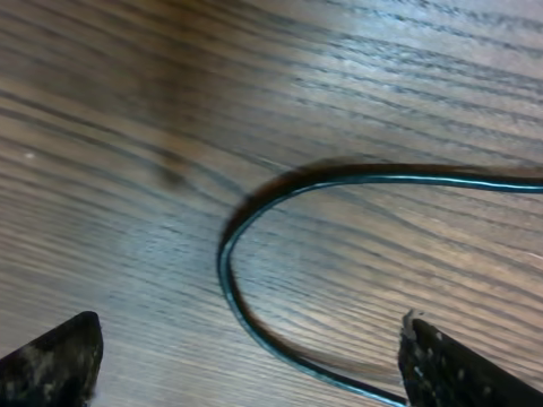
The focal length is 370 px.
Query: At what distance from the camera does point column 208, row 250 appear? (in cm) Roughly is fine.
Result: 13 cm
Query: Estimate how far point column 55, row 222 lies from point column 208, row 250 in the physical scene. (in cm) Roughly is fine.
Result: 5 cm
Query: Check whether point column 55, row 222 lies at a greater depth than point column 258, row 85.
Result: yes
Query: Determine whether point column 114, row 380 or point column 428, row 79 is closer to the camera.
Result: point column 428, row 79
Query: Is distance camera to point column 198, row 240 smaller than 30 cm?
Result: yes
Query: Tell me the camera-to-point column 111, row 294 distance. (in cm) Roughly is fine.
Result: 14 cm
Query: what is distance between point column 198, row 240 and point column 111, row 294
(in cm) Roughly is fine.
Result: 5 cm
